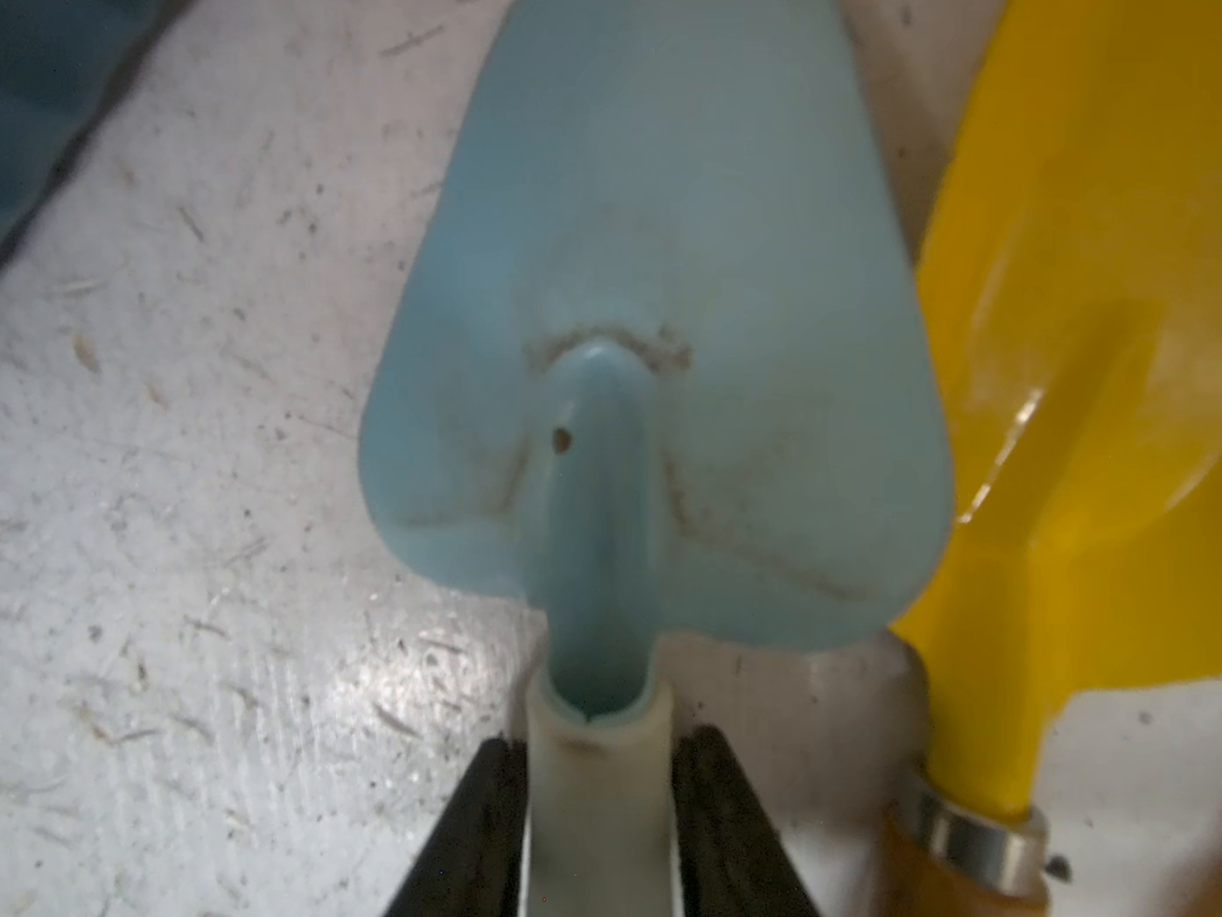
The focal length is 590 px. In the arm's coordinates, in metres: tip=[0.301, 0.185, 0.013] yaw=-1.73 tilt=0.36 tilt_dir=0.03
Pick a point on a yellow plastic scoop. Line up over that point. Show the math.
Yellow plastic scoop: pixel (1168, 260)
Where the gripper would land: (592, 771)
Offset right in the image: about 0.070 m
Offset up in the image: about 0.073 m
Image right, in the arm's axes = (cos(yaw), sin(yaw)) = (cos(-1.73), sin(-1.73)) = (-0.159, -0.987)
Image up, in the arm's axes = (-sin(yaw), cos(yaw)) = (0.987, -0.159)
Move = offset right * image right + offset up * image up = 0.070 * (-0.159, -0.987) + 0.073 * (0.987, -0.159) = (0.061, -0.081) m
Target = tip + move = (0.301, 0.185) + (0.061, -0.081) = (0.362, 0.104) m
Distance to move = sqrt(0.061^2 + (-0.081)^2) = 0.101 m
Already lined up (within 0.02 m)? 0.101 >= 0.02, so no
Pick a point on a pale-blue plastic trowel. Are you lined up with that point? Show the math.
Pale-blue plastic trowel: pixel (690, 348)
Where the gripper would land: (592, 771)
Offset right in the image: about 0.012 m
Offset up in the image: about 0.063 m
Image right, in the arm's axes = (cos(yaw), sin(yaw)) = (cos(-1.73), sin(-1.73)) = (-0.159, -0.987)
Image up, in the arm's axes = (-sin(yaw), cos(yaw)) = (0.987, -0.159)
Move = offset right * image right + offset up * image up = 0.012 * (-0.159, -0.987) + 0.063 * (0.987, -0.159) = (0.060, -0.022) m
Target = tip + move = (0.301, 0.185) + (0.060, -0.022) = (0.361, 0.163) m
Distance to move = sqrt(0.060^2 + (-0.022)^2) = 0.064 m
Lined up (within 0.02 m)? 0.064 >= 0.02, so no
